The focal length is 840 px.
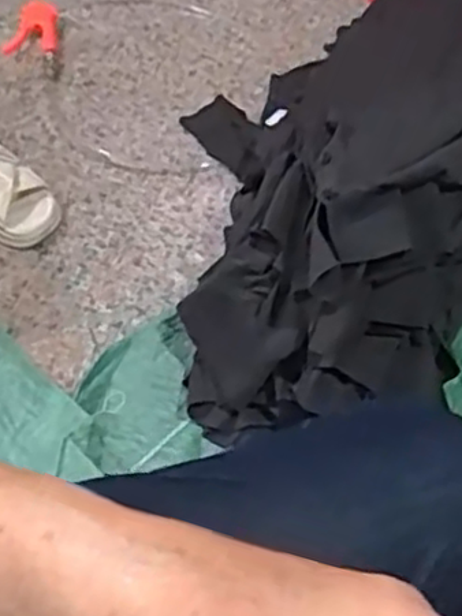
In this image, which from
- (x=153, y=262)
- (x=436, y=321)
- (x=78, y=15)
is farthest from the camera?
(x=78, y=15)

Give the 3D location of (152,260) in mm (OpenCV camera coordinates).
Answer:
(-102, -61, 1111)

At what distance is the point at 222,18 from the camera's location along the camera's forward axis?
4.693 feet

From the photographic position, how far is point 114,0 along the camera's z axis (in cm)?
148.2

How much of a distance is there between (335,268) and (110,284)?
39.3 centimetres

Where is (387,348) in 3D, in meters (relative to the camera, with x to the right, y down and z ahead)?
(0.166, 0.044, 0.877)

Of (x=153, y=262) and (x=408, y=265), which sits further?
(x=153, y=262)

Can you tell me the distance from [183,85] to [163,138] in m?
0.126

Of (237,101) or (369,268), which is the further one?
(237,101)

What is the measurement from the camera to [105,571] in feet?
0.716

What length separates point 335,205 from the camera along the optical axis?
81.6 centimetres

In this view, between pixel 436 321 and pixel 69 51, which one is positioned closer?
pixel 436 321

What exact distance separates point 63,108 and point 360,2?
51.5 cm

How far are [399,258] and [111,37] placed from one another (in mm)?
793

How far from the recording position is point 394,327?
855 mm

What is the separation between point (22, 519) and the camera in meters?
0.237

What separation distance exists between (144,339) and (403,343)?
0.313 metres

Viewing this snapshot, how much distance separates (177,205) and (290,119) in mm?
195

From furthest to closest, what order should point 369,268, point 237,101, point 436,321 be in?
point 237,101, point 436,321, point 369,268

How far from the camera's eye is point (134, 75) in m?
1.358

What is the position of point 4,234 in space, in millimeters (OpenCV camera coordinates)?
(-302, -97, 1148)

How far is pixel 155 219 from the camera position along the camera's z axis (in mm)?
1164

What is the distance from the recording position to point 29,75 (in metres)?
1.363
